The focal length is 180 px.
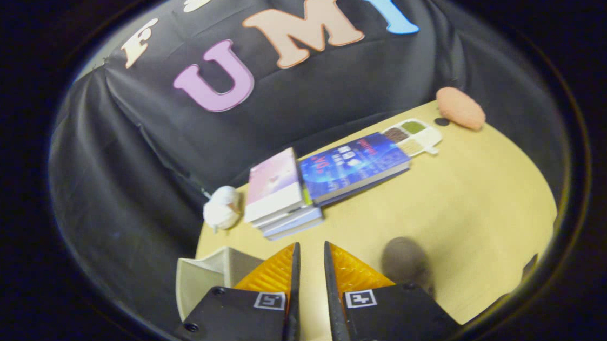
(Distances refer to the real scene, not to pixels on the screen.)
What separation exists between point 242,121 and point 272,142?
17.0 cm

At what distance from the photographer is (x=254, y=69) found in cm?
53.4

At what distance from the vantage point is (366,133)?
59.1 cm

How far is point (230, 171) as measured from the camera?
2.709 ft

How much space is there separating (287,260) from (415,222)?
12.21 inches

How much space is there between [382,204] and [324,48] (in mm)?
614

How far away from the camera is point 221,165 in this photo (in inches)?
31.38

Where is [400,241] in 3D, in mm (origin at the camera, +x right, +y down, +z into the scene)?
(187, 158, 280)

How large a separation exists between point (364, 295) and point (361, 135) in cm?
60.4

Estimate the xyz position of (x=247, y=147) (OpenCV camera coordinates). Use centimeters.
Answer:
(-25.1, -12.2, 76.0)

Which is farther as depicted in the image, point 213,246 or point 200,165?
point 200,165

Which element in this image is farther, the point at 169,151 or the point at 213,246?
the point at 169,151

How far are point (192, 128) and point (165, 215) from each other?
46.4cm

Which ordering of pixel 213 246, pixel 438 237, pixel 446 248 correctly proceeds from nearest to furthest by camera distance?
1. pixel 446 248
2. pixel 438 237
3. pixel 213 246

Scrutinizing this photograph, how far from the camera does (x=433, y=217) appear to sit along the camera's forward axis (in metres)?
0.280

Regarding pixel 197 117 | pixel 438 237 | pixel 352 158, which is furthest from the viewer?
pixel 197 117

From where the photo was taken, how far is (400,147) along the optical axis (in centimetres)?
44.9

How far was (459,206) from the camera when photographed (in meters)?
0.259

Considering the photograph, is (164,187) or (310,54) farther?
(164,187)

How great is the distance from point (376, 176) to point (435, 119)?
382 mm

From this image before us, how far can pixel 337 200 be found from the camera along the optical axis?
0.442 meters

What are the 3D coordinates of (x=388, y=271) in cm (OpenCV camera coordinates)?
(15.8, 21.6, 25.2)

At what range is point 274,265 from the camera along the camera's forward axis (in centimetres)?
10.0
